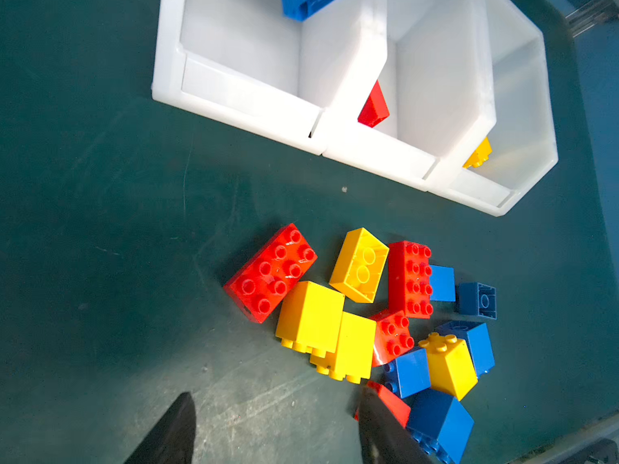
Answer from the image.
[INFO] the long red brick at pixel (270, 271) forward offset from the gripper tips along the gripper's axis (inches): 3.6
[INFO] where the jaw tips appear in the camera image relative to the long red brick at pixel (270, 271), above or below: below
